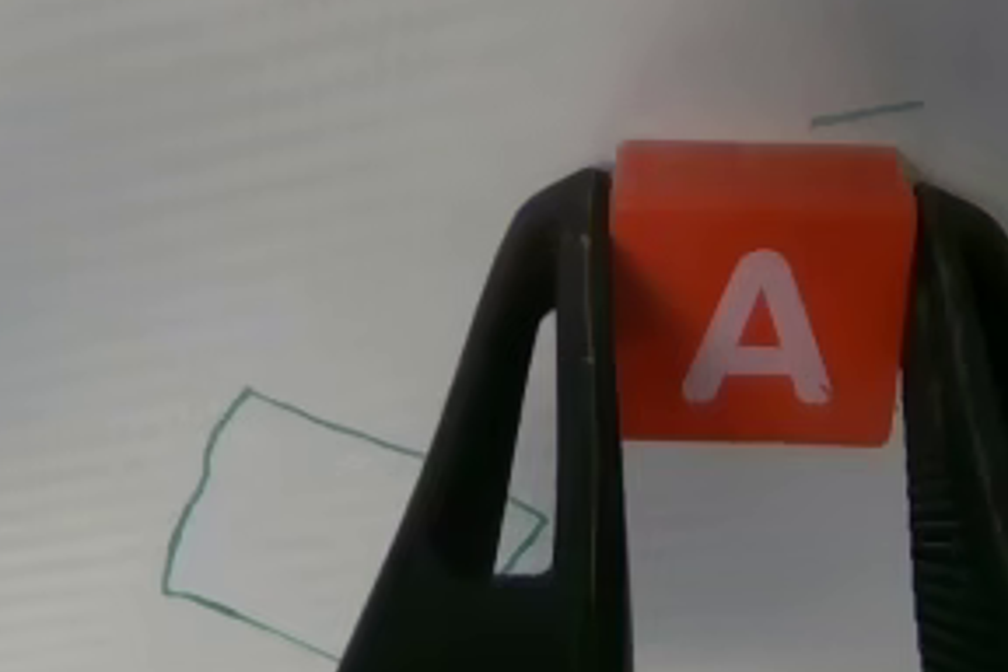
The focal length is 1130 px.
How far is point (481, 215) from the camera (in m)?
0.127
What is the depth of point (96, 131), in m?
0.125
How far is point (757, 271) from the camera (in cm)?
11.1
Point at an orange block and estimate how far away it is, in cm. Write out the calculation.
Position in the image: (761, 229)
Endpoints: (763, 145), (763, 439)
Size in pixels = 439 - 145 = 294 px
Actual size ≈ 3.1 cm
Distance = focal length * actual size / size in pixels = 1130 * 3.1 / 294 = 11.9 cm
